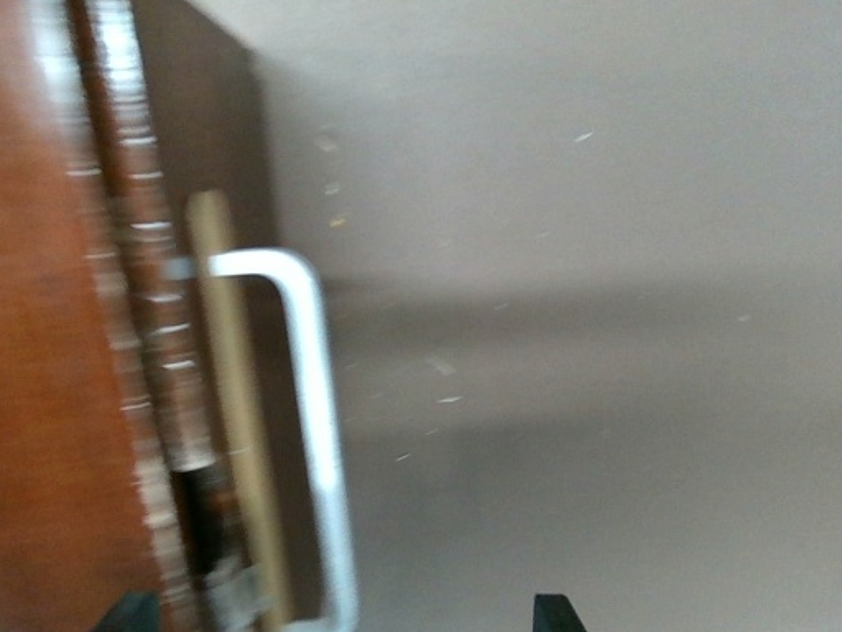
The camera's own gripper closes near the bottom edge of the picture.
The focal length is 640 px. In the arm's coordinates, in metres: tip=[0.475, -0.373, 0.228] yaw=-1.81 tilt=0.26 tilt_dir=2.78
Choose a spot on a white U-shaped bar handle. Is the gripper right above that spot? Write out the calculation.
White U-shaped bar handle: at (318, 455)
Where the gripper would land: (379, 349)
Offset right in the picture ≈ -0.017 m
Offset up in the picture ≈ 0.008 m (measured parallel to the ground, though from here the point appears below the landing spot)
Picture right, in the arm's axes = (cos(yaw), sin(yaw)) = (cos(-1.81), sin(-1.81)) = (-0.237, -0.972)
Picture up, in the arm's axes = (-sin(yaw), cos(yaw)) = (0.972, -0.237)
Move = offset right × picture right + offset up × picture up = -0.017 × (-0.237, -0.972) + 0.008 × (0.972, -0.237) = (0.012, 0.015) m
Target = tip + move = (0.475, -0.373) + (0.012, 0.015) = (0.487, -0.358) m
Length of the move = √(0.012² + 0.015²) = 0.019 m
Lined up (within 0.02 m)? 0.019 < 0.02, so yes
